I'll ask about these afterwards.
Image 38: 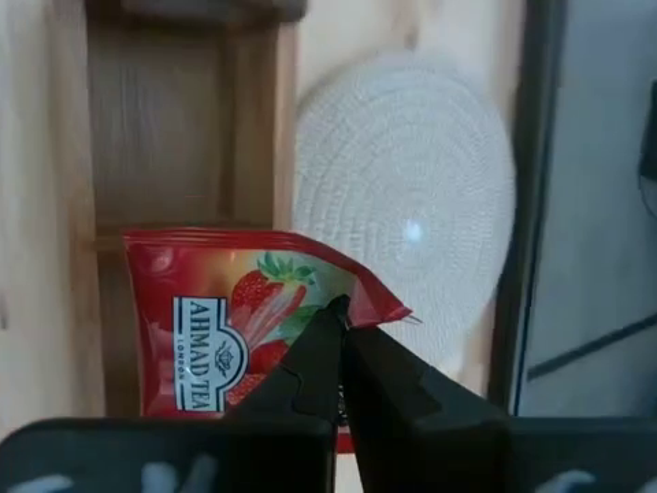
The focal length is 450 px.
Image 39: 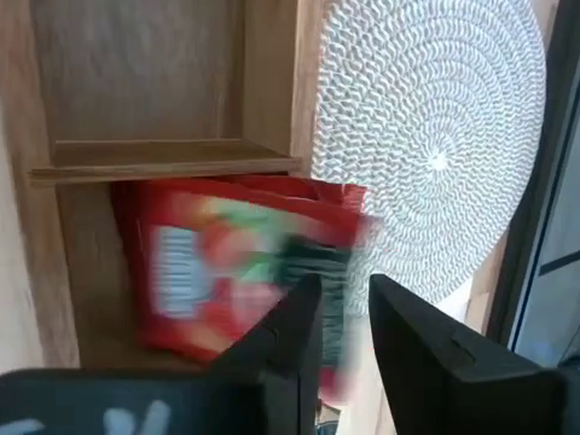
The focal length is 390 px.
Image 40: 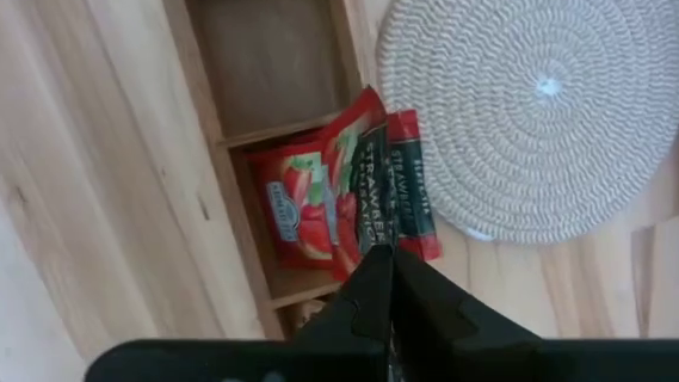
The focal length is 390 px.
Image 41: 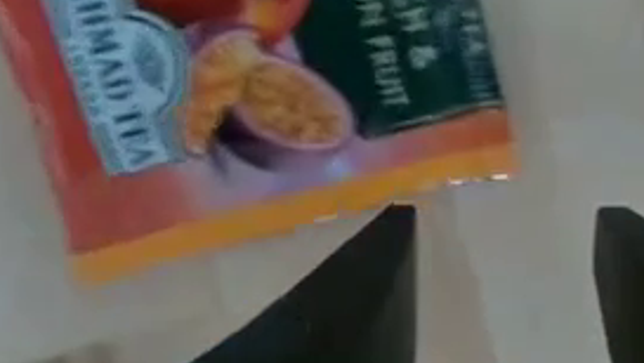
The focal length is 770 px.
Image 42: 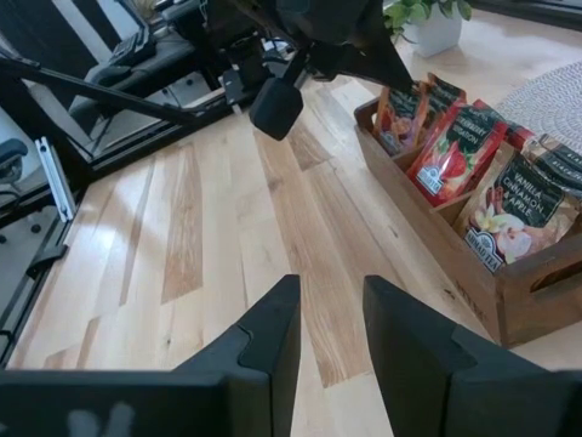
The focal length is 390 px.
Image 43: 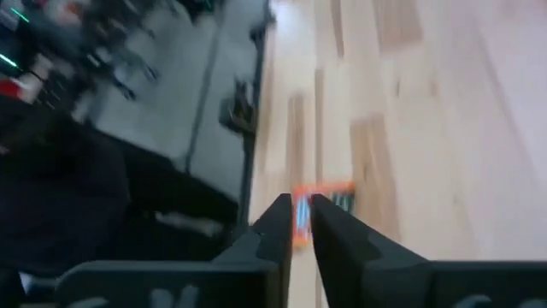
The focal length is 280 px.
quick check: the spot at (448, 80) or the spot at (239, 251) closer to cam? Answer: spot at (239, 251)
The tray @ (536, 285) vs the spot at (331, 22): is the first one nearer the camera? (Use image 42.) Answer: Yes
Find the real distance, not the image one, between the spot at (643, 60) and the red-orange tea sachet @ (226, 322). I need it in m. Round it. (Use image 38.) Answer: 2.77
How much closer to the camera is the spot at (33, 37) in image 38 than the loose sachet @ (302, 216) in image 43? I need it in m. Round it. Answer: 0.15
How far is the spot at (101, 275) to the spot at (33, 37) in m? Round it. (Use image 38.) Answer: 0.09
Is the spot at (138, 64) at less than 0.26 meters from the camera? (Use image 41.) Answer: Yes
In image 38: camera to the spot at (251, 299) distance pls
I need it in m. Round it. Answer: 0.10
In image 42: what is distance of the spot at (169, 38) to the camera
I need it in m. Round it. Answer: 1.14
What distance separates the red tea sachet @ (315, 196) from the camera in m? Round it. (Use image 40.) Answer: 0.18
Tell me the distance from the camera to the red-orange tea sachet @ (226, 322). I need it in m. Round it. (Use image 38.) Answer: 0.10
